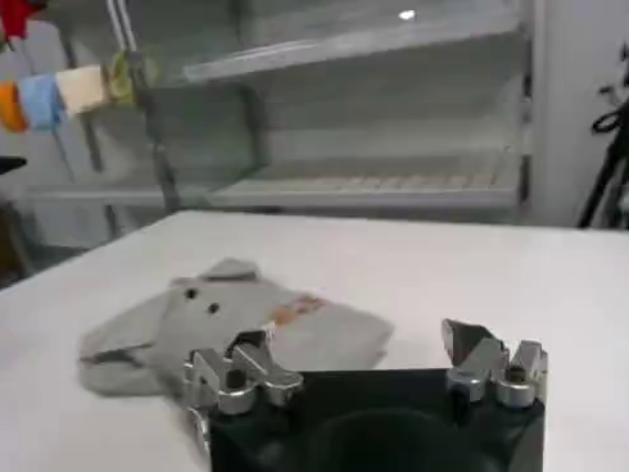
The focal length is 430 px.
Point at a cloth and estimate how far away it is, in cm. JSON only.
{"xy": [327, 336], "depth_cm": 37.7}
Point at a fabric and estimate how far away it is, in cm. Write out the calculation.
Location: (82, 89)
Edge pixels: (77, 68), (88, 109)
Apparent size = √((88 - 77)² + (109 - 68)²) = 42 px
Actual size ≈ 13.9 cm
Distance = focal length · actual size / apparent size = 430 · 13.9 / 42 = 142.3 cm
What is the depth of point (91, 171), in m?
2.061
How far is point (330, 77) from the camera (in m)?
1.402
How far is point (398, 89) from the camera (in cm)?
132.8
